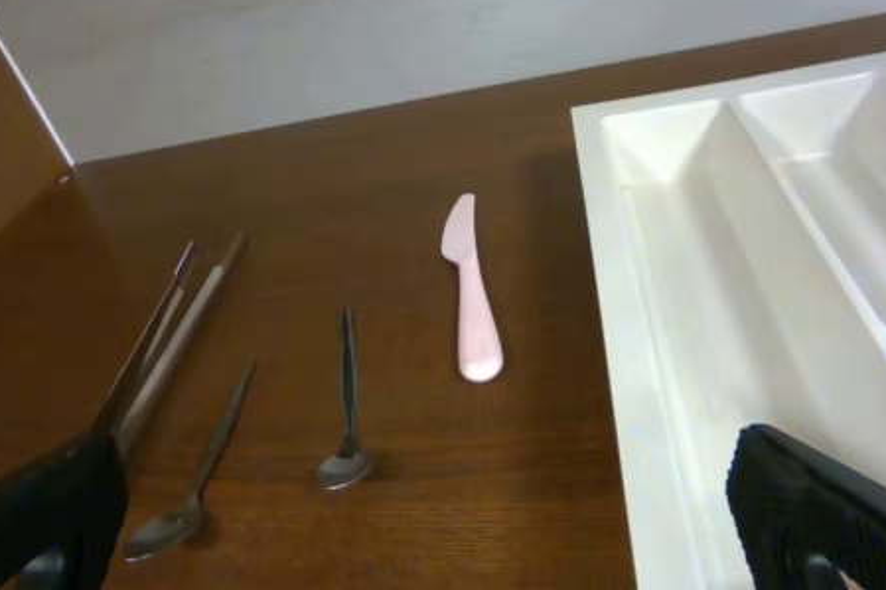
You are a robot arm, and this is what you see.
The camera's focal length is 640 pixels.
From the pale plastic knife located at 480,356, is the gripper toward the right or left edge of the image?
left
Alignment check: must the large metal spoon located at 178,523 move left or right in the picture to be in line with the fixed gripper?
right
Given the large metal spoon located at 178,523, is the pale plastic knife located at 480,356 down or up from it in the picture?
up
